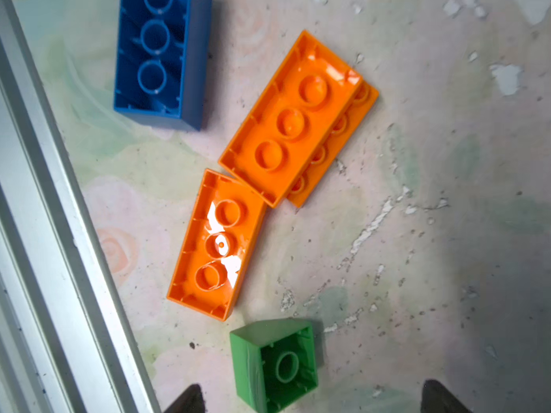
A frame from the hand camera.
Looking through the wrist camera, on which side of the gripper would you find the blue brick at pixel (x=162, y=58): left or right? Left.
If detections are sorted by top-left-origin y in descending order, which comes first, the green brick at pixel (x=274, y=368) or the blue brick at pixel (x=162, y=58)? The green brick.
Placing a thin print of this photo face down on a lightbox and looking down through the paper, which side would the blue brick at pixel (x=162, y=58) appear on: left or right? Right.
